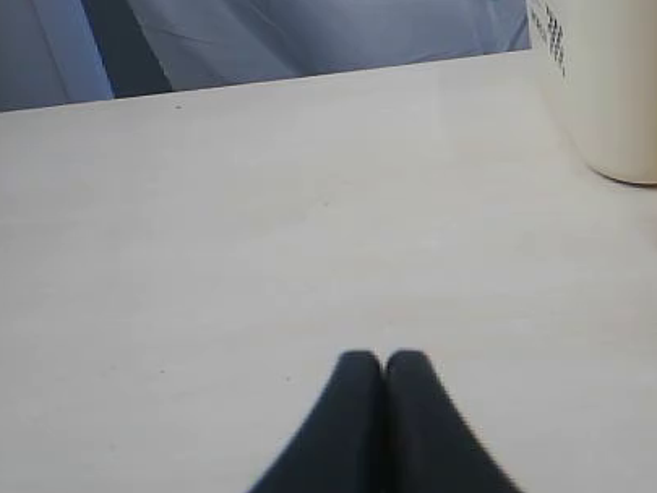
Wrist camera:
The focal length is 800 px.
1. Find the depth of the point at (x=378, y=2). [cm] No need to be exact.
82 cm.
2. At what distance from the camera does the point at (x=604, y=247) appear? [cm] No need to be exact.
43 cm.
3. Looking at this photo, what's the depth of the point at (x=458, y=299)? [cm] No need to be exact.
41 cm.
